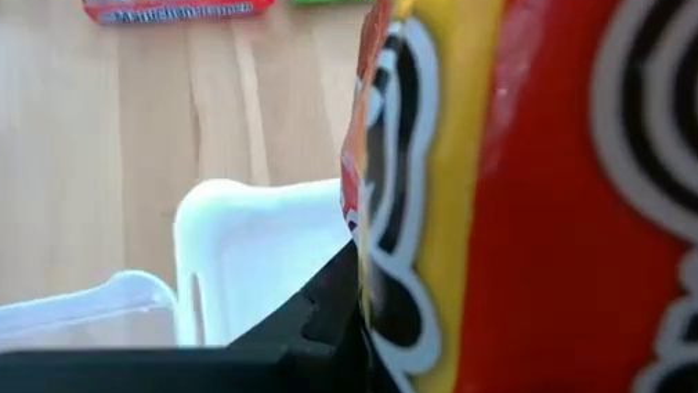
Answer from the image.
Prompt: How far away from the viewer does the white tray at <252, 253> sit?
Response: ~26.7 cm

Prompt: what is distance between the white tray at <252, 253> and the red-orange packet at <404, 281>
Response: ~21.8 cm

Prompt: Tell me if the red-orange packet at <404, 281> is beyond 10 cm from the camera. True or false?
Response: false

